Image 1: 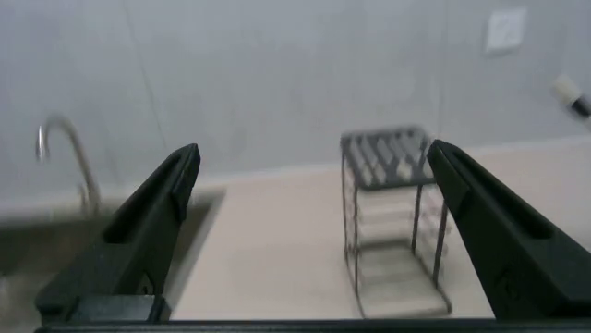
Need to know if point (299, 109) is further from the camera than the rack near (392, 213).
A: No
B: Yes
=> B
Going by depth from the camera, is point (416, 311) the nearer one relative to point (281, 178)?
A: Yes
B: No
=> A
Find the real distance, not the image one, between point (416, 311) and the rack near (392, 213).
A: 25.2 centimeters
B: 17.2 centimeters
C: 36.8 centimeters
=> A
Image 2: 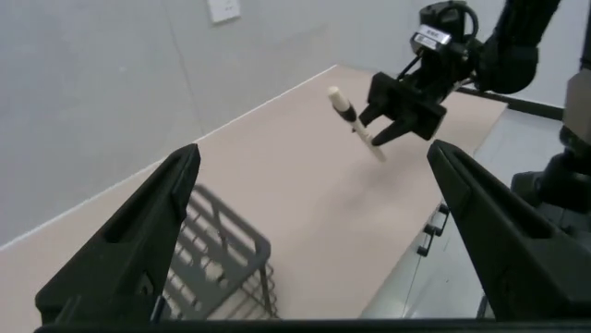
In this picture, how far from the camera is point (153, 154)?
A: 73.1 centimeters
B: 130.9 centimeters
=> A
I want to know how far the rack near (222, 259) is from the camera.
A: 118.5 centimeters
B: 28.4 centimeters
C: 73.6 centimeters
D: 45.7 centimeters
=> B
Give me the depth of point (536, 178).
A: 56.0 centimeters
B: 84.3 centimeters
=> A
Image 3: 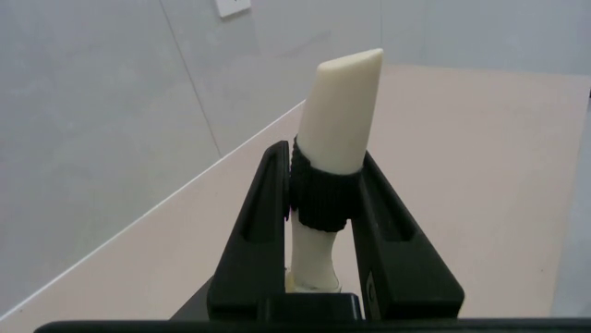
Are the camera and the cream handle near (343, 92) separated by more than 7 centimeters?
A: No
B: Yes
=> B
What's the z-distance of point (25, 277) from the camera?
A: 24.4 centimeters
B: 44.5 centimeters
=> B
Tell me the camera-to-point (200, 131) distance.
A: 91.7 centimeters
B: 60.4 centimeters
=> B
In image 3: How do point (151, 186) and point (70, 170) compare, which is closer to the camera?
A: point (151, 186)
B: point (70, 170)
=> B
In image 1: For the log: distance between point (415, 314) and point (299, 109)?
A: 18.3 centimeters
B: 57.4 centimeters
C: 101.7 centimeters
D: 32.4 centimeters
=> B
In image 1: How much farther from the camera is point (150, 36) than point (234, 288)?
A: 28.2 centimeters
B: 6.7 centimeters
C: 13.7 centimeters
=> A
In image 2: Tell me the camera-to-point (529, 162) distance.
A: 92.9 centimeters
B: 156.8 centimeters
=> B
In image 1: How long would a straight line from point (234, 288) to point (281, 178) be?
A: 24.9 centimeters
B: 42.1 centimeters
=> B
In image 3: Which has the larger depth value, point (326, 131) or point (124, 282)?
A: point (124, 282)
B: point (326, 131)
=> A
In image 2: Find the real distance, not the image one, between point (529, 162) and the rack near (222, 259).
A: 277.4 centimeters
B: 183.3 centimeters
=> B
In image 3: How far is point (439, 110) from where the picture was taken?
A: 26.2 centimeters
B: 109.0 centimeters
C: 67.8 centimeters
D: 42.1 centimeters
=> C
